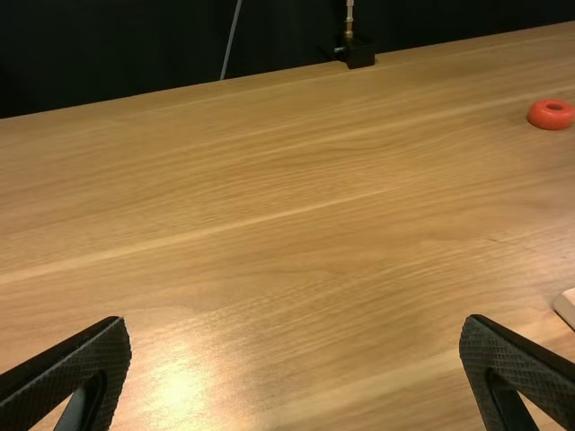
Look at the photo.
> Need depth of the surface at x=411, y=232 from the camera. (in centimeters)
roughly 29.1cm
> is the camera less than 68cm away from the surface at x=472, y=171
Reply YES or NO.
YES
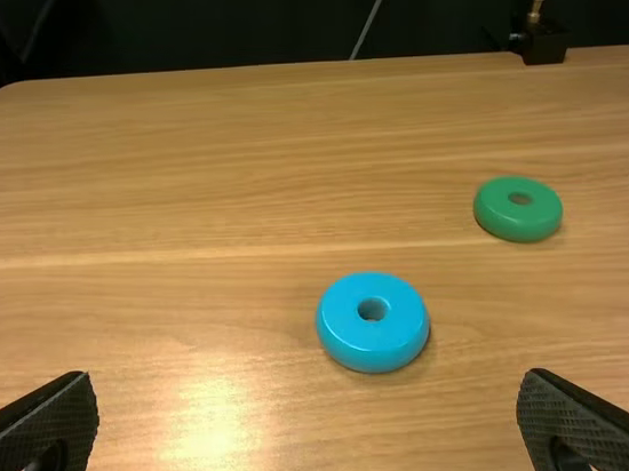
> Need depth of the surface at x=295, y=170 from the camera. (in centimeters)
roughly 38.9cm
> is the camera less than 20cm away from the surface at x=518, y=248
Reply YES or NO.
NO
